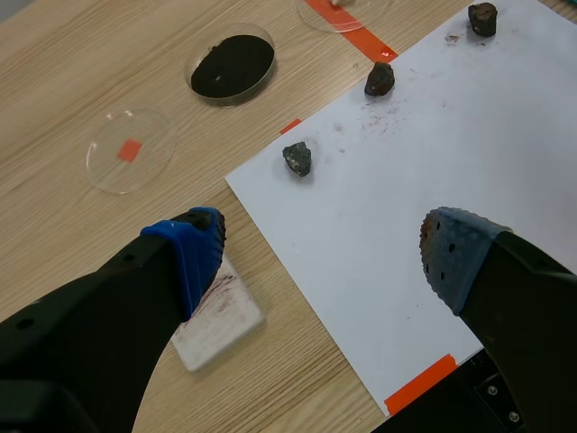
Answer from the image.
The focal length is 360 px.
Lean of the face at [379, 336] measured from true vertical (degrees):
89°
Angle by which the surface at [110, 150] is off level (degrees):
0°
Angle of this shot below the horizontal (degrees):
65°
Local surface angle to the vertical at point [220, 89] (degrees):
87°
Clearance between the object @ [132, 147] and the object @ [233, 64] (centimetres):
3.4 cm
